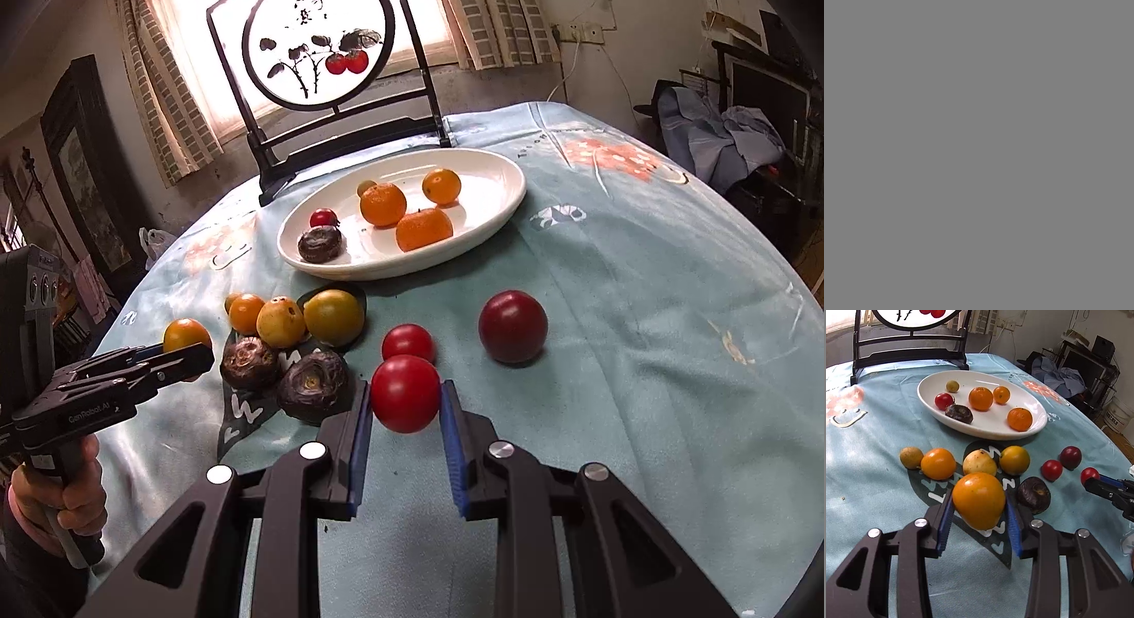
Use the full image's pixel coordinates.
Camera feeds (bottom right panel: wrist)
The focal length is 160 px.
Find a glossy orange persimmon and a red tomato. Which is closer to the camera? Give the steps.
Glossy orange persimmon: at (978, 503), depth ≈ 10.3 cm
Red tomato: at (1089, 474), depth ≈ 16.4 cm
Comparison: 10.3 < 16.4
Closer: glossy orange persimmon
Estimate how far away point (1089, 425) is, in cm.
39.7
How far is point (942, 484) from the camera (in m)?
0.17
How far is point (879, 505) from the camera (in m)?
0.14
